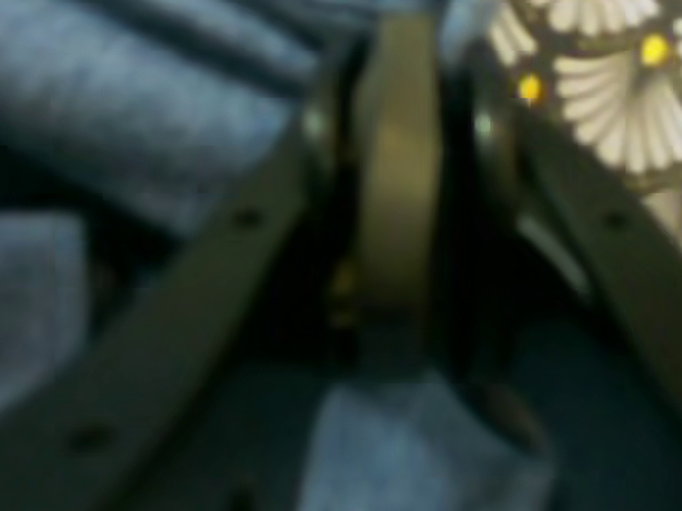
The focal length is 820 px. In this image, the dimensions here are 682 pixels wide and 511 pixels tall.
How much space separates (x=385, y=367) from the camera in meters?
0.095

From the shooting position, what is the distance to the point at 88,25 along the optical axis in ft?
0.417

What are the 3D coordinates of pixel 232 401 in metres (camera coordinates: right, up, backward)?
(-0.009, -0.012, -0.072)

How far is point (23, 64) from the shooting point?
0.125m

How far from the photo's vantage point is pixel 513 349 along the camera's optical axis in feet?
0.315

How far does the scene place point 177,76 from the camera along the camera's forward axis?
127 mm

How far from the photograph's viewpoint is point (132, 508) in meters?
0.058

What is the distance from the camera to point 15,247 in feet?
0.413

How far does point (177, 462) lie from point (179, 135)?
0.072 m

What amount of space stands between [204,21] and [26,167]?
3.5cm

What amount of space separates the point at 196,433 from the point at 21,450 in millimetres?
12

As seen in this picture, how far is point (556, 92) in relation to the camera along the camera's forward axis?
5.99 inches

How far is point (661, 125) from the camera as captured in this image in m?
0.153

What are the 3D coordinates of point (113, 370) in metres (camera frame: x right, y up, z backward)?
(-0.017, -0.009, -0.068)

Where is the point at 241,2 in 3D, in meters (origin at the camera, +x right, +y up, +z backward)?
(-0.015, 0.040, -0.128)

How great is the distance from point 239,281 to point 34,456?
0.90 inches
